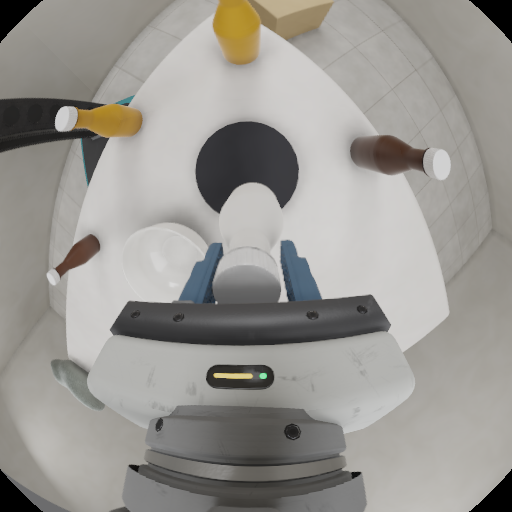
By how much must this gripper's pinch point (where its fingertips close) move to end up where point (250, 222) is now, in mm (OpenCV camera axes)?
(0, -20, -24)

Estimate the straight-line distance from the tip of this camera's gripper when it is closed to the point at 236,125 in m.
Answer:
0.226

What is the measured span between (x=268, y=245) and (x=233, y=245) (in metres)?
0.024

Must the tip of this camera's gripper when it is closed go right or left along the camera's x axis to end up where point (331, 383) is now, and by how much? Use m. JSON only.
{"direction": "right", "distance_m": 0.024}

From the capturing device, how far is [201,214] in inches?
14.13

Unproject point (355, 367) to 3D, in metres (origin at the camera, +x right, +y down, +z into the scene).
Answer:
(0.029, 0.033, 0.048)

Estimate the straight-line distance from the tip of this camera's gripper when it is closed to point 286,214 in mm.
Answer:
216

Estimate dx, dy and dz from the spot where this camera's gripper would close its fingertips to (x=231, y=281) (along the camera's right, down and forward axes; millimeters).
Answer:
(-8, 15, -72)

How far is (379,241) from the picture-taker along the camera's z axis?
38.2cm

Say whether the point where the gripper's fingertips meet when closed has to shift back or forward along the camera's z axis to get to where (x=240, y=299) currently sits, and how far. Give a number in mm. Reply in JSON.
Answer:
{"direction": "back", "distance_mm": 66}

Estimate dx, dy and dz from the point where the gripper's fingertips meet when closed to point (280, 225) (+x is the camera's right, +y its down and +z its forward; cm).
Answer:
(2.4, -2.3, 0.6)

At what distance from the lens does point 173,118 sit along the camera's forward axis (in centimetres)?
26.9

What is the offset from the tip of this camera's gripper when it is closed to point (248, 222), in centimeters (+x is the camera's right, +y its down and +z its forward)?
(-0.2, -2.0, -2.4)

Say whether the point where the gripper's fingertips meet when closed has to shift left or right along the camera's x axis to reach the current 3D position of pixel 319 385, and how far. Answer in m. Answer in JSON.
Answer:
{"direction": "right", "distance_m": 0.021}

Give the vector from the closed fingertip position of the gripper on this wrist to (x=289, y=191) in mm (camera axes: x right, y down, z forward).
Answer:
(59, -104, 155)

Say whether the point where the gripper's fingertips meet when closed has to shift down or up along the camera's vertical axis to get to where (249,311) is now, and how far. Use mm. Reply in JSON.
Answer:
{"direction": "down", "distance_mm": 24}

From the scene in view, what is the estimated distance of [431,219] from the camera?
3.498 feet

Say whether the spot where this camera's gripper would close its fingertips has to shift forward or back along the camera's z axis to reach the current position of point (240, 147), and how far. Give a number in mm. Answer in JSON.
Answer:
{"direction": "forward", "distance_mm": 116}

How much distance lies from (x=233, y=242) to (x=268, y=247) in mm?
22

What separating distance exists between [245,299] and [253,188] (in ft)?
0.410
